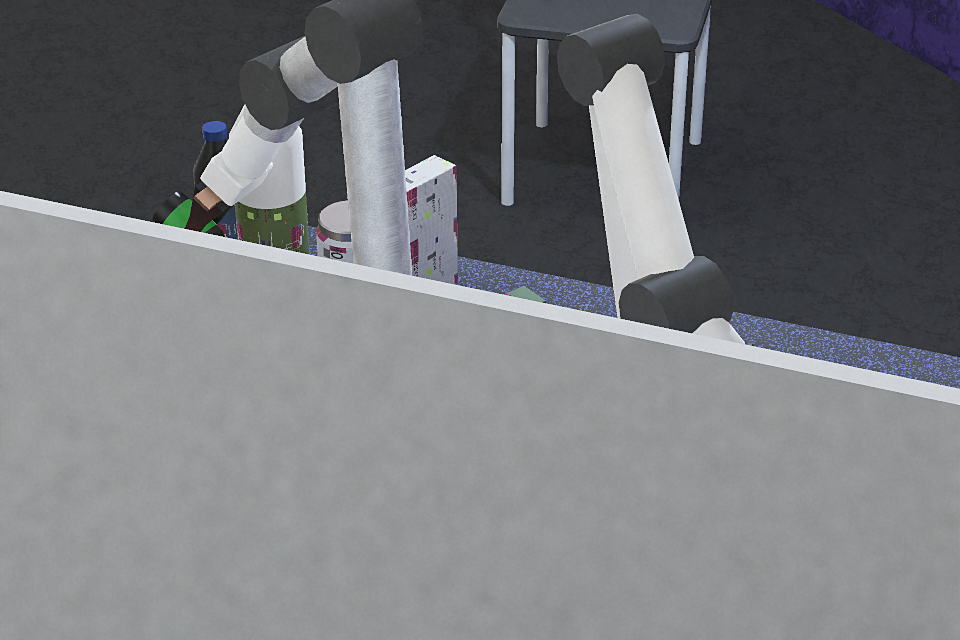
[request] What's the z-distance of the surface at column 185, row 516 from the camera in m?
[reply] Depth: 1.77 m.
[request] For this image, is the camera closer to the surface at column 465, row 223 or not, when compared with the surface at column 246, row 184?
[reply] No.
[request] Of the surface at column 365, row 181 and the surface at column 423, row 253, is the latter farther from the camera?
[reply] Yes.
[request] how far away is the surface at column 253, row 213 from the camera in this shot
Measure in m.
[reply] It's about 2.32 m away.
